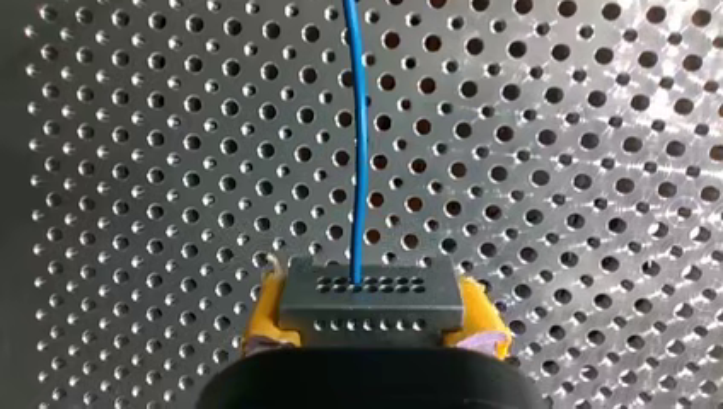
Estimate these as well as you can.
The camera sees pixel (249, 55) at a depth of 264 mm.
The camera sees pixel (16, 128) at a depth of 284 mm.
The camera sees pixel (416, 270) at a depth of 134 mm.
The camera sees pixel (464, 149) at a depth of 258 mm.
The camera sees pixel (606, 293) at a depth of 264 mm.
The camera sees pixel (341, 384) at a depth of 81 mm.
